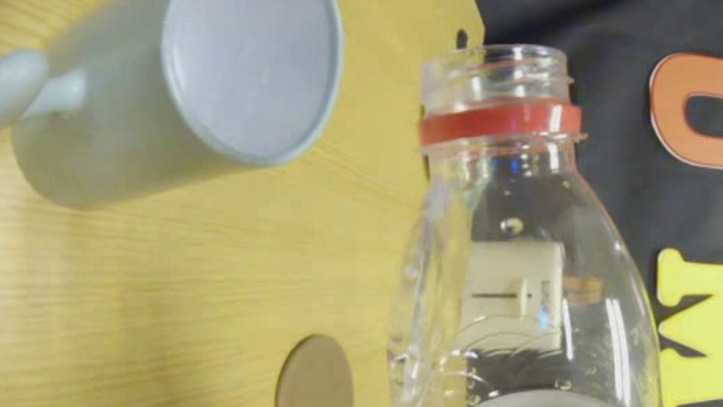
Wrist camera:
(1) Which is further off, the coaster located at 312,400 or the bottle located at 527,355?
(A) the coaster
(B) the bottle
Solution: A
(2) The spot at pixel 538,199 is how far from the camera?
(A) 2.7 cm
(B) 4.6 cm
(C) 1.5 cm
(D) 7.9 cm
Solution: D
(3) How far into the scene is the spot at pixel 373,217, counting from the camera?
(A) 46.2 cm
(B) 30.9 cm
Solution: A
(4) Is the spot at pixel 694,152 or the spot at pixel 536,311 the nearer one?
(A) the spot at pixel 694,152
(B) the spot at pixel 536,311
Solution: B
(5) The spot at pixel 310,196 is how far from the camera?
(A) 22.9 cm
(B) 8.7 cm
(C) 37.0 cm
(D) 14.1 cm
Solution: C
